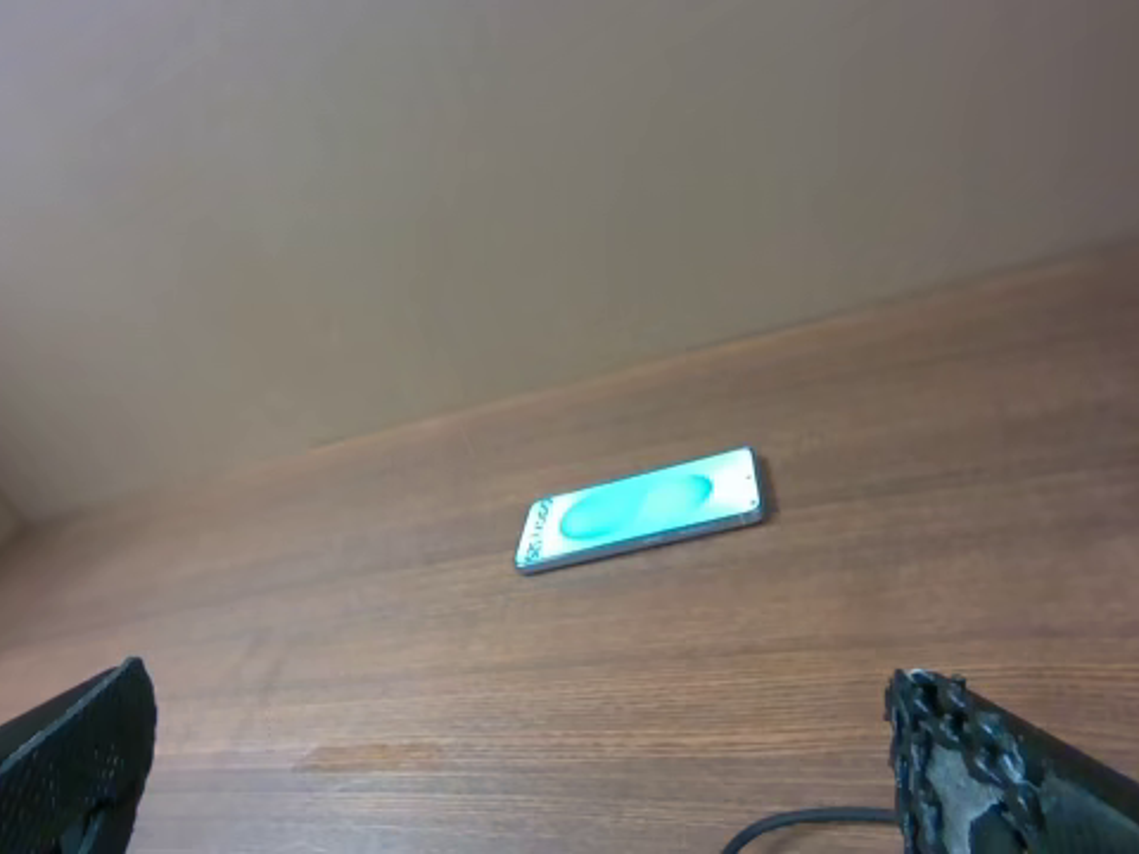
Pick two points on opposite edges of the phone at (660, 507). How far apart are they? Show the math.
Actual size ≈ 14.4 cm
Edges: (521, 542), (759, 483)
Size in pixels = √((759 - 521)² + (542 - 483)²) = 245 px
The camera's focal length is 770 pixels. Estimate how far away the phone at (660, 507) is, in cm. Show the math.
Distance = focal length · actual size / size in pixels = 770 · 14.4 / 245 = 45.3 cm
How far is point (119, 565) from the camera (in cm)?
72.1
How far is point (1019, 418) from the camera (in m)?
0.393
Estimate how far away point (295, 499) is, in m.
0.688
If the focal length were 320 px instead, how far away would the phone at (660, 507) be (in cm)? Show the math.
Distance = focal length · actual size / size in pixels = 320 · 14.4 / 245 = 18.8 cm
